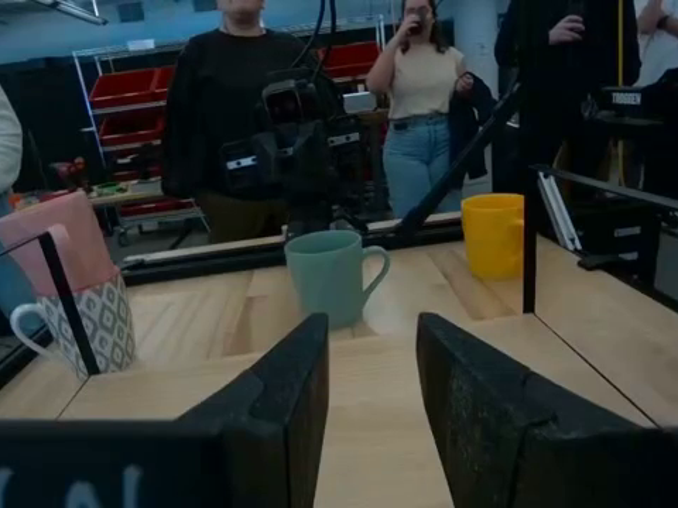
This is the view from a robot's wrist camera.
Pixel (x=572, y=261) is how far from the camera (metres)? Estimated at 0.669 metres.
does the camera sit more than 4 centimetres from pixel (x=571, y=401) yes
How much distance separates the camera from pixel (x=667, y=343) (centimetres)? Maybe 44.3 centimetres.
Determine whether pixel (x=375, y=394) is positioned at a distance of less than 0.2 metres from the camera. no
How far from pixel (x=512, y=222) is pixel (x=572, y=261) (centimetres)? About 14.1 centimetres apart.
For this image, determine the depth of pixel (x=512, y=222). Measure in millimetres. 606 millimetres from the camera.
